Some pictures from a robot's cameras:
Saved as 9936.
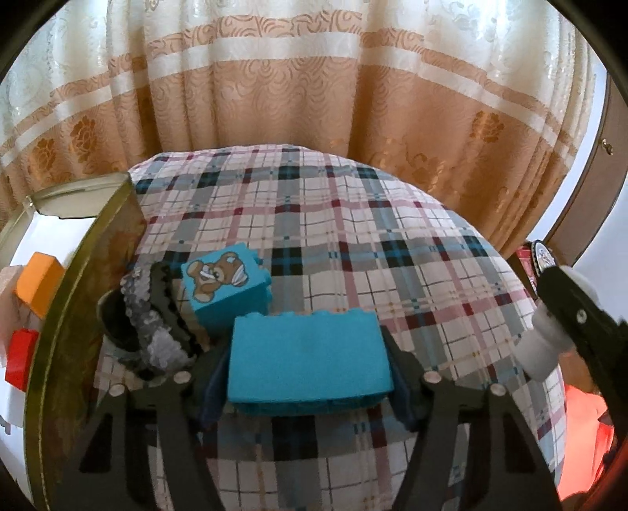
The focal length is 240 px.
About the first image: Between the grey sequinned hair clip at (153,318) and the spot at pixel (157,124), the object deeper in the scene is the spot at pixel (157,124).
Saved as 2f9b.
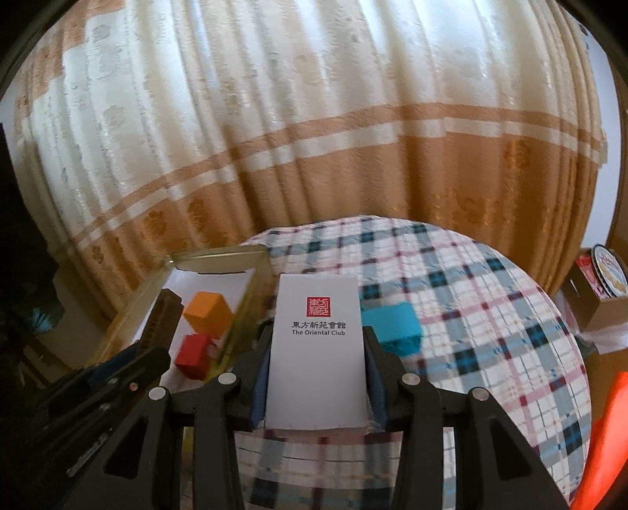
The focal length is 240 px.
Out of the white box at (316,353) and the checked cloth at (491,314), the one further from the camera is the checked cloth.
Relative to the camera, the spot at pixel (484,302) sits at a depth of 21 cm.
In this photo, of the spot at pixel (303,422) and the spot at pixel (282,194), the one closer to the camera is the spot at pixel (303,422).
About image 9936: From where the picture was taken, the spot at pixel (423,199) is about 21 cm away.
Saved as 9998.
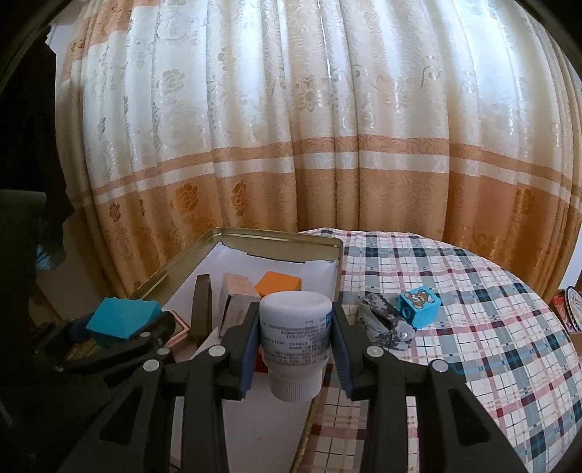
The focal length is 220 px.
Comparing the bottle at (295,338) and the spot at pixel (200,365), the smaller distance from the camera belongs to the spot at pixel (200,365).
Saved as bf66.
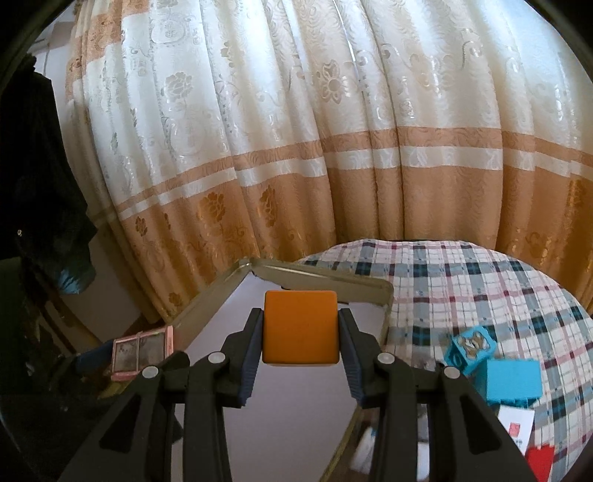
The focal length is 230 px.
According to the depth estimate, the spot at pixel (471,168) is 27 cm from the camera.
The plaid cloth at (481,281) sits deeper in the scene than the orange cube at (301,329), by 12 cm.
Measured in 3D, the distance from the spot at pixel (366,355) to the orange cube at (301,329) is 4 cm.
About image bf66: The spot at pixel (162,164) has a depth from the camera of 53 cm.
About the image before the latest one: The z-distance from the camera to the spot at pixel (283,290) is 21 cm.
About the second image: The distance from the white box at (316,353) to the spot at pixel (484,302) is 21 cm.
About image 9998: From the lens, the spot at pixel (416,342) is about 19 cm away.
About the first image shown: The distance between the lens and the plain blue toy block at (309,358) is 9 cm.
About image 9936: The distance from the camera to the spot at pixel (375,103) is 28 cm.
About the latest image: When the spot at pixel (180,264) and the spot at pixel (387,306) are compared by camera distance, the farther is the spot at pixel (180,264).
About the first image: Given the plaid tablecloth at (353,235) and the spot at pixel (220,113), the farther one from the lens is the spot at pixel (220,113).
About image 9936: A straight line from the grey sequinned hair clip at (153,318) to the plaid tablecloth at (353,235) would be 14 cm long.
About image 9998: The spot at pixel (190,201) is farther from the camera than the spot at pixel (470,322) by 38 cm.
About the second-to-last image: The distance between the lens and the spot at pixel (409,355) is 17 cm.
